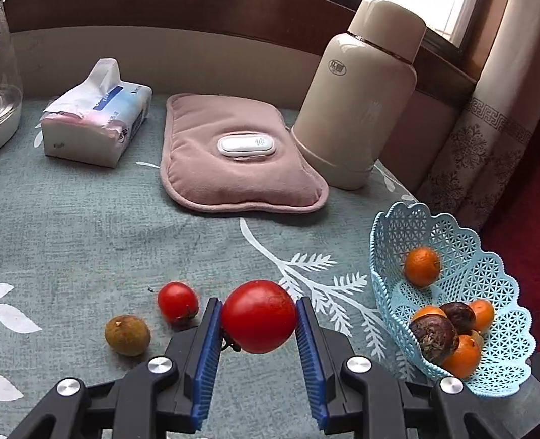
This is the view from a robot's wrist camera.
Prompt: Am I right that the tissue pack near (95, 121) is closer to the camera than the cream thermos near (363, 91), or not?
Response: yep

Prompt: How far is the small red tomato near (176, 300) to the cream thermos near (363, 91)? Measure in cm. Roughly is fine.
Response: 29

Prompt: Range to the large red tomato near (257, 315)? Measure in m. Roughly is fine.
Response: 0.11

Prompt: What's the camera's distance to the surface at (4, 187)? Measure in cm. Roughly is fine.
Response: 21

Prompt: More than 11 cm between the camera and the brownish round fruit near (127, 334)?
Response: yep

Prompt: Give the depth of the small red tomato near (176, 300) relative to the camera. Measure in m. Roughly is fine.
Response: 0.18

